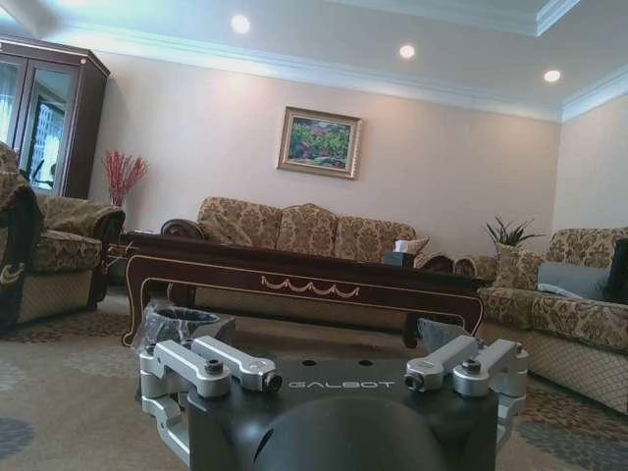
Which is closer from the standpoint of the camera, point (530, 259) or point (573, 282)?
point (573, 282)

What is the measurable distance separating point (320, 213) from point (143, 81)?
2234mm

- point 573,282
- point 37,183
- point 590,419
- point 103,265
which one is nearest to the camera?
point 590,419

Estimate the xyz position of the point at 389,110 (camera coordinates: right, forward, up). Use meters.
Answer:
(0.842, 4.039, 1.343)

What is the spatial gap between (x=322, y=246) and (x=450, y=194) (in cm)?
154.0

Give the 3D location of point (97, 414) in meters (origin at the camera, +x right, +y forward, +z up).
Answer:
(-0.570, 1.029, -0.477)

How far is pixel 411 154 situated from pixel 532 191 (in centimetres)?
137.8

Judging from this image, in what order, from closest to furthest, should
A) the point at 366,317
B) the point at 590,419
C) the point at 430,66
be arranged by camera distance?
1. the point at 590,419
2. the point at 366,317
3. the point at 430,66

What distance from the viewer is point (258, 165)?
12.830 feet

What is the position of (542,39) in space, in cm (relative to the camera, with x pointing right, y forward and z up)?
(194.3, 317.4, 165.4)

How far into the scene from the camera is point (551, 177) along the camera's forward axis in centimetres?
413.4

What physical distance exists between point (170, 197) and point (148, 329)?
288.6 cm

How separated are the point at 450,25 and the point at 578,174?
2039 mm

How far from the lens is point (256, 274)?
1770 millimetres

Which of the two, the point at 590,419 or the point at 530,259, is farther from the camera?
the point at 530,259

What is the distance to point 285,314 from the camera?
9.541 ft

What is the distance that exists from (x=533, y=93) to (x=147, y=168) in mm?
4093

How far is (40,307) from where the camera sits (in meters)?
1.81

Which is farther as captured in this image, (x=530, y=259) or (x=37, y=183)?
(x=37, y=183)

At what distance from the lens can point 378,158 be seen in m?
4.00

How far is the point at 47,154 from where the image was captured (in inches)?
134.43

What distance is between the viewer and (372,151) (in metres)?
4.00

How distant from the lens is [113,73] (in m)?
3.84
